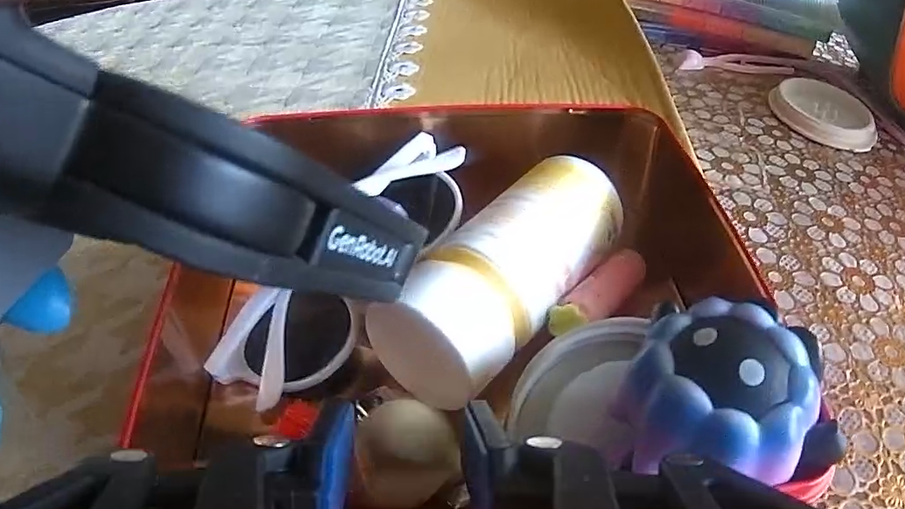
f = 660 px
* **cream bottle position in the image:** (511, 269)
* **purple-blue bumpy toy (x, y):** (730, 392)
